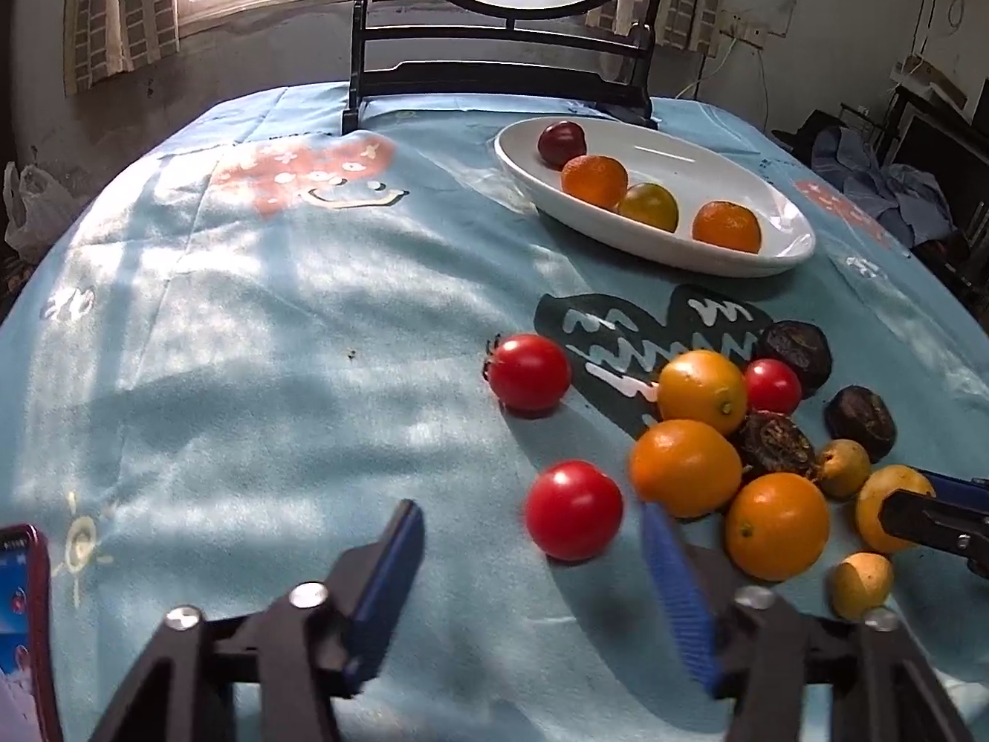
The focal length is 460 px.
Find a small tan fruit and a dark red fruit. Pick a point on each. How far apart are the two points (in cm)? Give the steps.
Small tan fruit: at (860, 581), depth: about 12.2 cm
Dark red fruit: at (575, 503), depth: about 13.0 cm
Difference across the image: about 11.1 cm
Depth difference = 13.0 - 12.2 = 0.8 cm
Distance = sqrt(difference across the image^2 + depth difference^2) = sqrt(11.1^2 + 0.8^2) = 11.1 cm
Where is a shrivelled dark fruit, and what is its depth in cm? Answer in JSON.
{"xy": [856, 413], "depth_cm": 18.3}
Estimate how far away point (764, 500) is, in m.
0.131
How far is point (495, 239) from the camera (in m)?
0.259
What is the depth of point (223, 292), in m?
0.197
